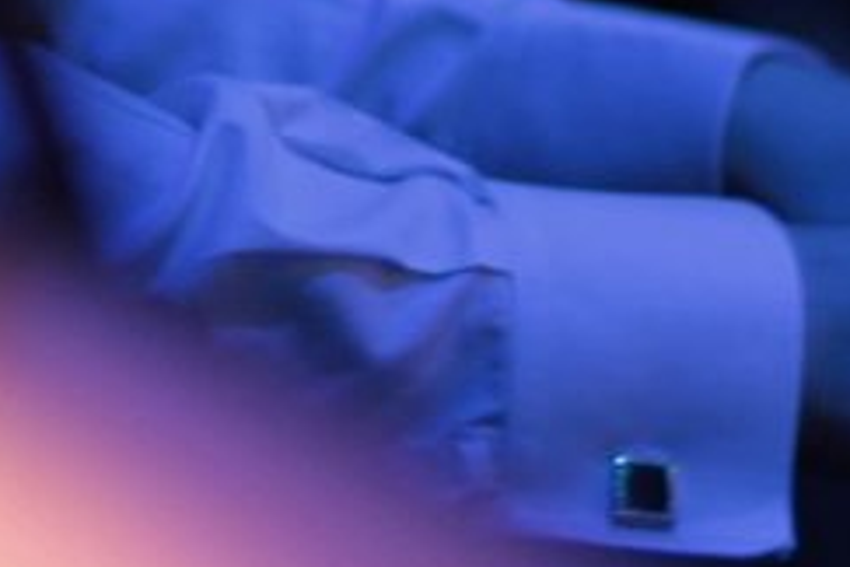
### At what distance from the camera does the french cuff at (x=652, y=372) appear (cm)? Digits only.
103.7

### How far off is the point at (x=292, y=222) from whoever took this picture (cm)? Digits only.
101.0

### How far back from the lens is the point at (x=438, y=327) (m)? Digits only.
1.014

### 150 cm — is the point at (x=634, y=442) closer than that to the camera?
yes

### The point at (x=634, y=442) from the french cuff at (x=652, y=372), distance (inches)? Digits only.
0.7

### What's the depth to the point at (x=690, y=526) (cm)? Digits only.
101.5

